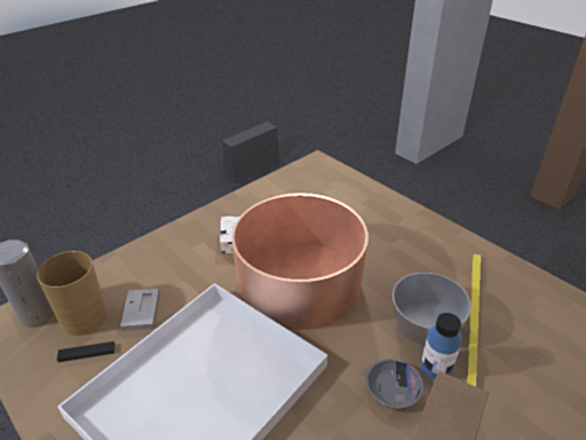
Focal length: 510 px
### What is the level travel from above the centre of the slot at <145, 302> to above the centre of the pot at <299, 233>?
around 25 cm

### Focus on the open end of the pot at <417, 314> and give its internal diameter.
around 11 cm

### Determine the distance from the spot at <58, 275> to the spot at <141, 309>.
around 13 cm

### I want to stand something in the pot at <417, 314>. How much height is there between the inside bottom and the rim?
around 5 cm

